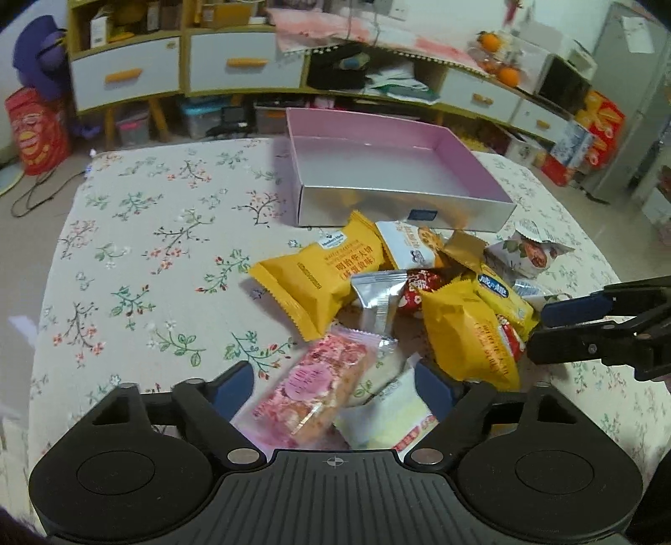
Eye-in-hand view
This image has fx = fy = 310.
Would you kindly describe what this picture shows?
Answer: A black gripper reaches over a table with a floral cloth, where colourful packets lie in a pile in front of an open box, with drawers and household items in the background.
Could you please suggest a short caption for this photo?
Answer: Gripper over a snack-covered table
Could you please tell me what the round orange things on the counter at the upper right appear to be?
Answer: They appear to be oranges or similar citrus fruit.
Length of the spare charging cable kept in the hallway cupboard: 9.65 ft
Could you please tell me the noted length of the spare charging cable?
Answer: 9.65 ft
Work out whether the surface at (421, 132) or the empty pink-lined silver box at (402, 205) is the more distant one.
Answer: surface at (421, 132)
Which is the closer of the two, the table at (146, 251) or the pink packet at (312, 394)?
Answer: pink packet
Camera-to-surface at (409, 286) range? In inches, please. No need to be exact. Digits only.
Answer: 9
how far between the empty pink-lined silver box at (402, 205) and the surface at (425, 318)
In inches, please. No need to be exact. Digits only.
Answer: 5
